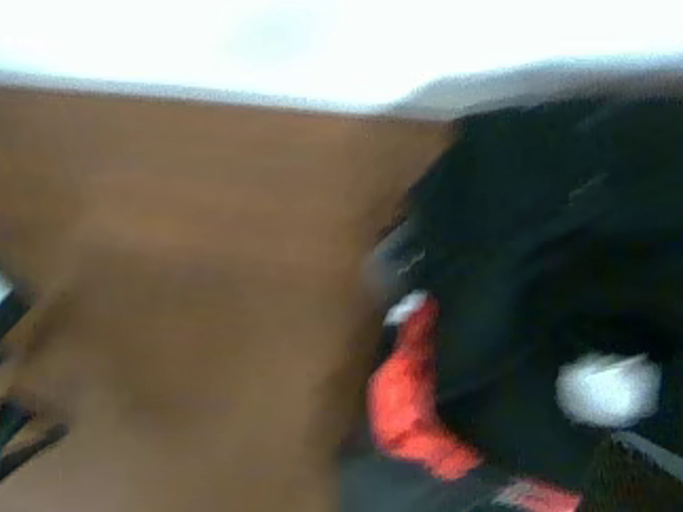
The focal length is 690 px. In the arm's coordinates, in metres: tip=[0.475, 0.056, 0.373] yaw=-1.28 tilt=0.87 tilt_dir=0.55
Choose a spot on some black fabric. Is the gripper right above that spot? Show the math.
Black fabric: pixel (660, 227)
Where the gripper would land: (434, 499)
Offset right in the image ≈ 0.121 m
Offset up in the image ≈ 0.119 m
Image right, in the arm's axes = (cos(yaw), sin(yaw)) = (cos(-1.28), sin(-1.28)) = (0.287, -0.958)
Image up, in the arm's axes = (-sin(yaw), cos(yaw)) = (0.958, 0.287)
Move = offset right × image right + offset up × image up = 0.121 × (0.287, -0.958) + 0.119 × (0.958, 0.287) = (0.149, -0.082) m
Goal = tip + move = (0.475, 0.056) + (0.149, -0.082) = (0.624, -0.026) m
Distance to move = √(0.149² + (-0.082)²) = 0.170 m
Lined up (within 0.02 m)? 0.170 ≥ 0.02, so no
